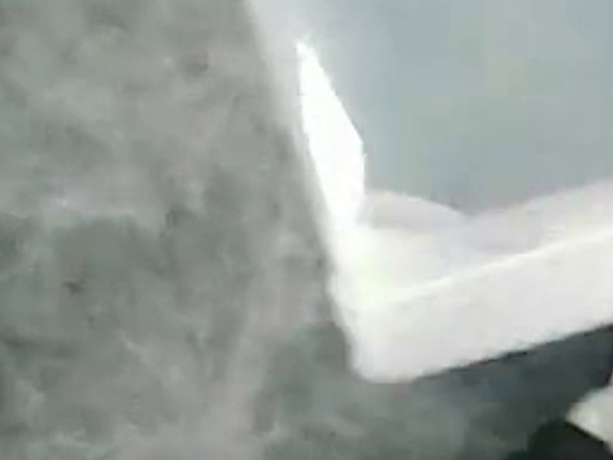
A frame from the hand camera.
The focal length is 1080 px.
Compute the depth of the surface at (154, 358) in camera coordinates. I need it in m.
Approx. 0.150 meters.
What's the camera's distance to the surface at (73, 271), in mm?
Approx. 151 millimeters.
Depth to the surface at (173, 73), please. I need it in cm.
Approx. 14.4 centimeters.
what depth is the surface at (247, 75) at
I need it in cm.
Approx. 14.2 centimeters.
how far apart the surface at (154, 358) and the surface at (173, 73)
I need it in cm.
Approx. 3.8 centimeters.
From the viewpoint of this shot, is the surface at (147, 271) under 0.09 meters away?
No.
